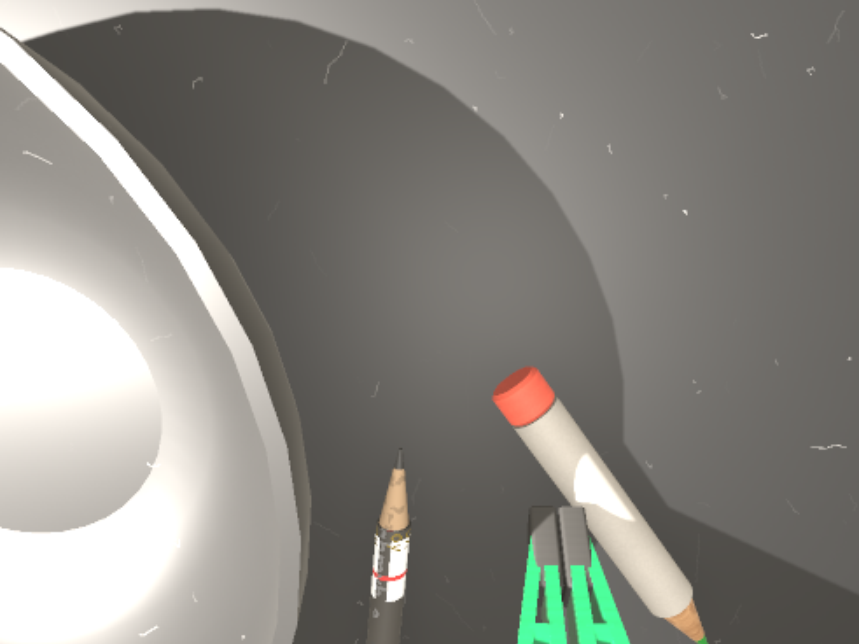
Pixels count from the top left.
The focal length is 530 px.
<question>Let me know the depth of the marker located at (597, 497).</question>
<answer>130 mm.</answer>
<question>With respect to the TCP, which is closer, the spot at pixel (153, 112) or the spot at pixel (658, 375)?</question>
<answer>Closer one's the spot at pixel (658, 375).</answer>
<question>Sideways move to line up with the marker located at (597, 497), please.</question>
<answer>Should be 10 mm to the right.</answer>
